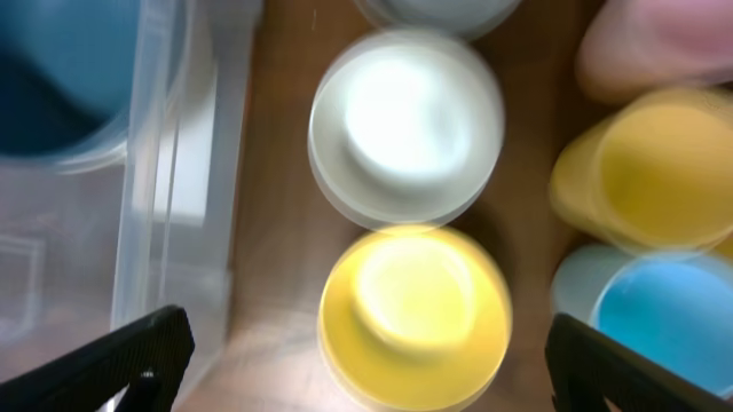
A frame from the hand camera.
1. What's the depth of the spot at <684, 151> in this frame? Tell me briefly.
207 mm, roughly.
2. Can you tell how far the spot at <488, 137> is from the camera? Tell me briefly.
234 mm or so.
3. Is the separation between the spot at <190, 340> and the camera under 50 mm? (yes/no)
No
4. What's the depth to the spot at <674, 71>? Tell me briefly.
The spot at <674, 71> sits about 186 mm away.
5. Tell me the distance from the viewpoint to the spot at <708, 295>. Tell me briefly.
It's about 196 mm away.
6. Which is closest to the camera between the spot at <435, 103> and the spot at <706, 371>? Tell me briefly.
The spot at <706, 371> sits closer.
7. what's the real distance the spot at <674, 71> to the spot at <708, 295>
Tell me briefly.
They're about 120 mm apart.
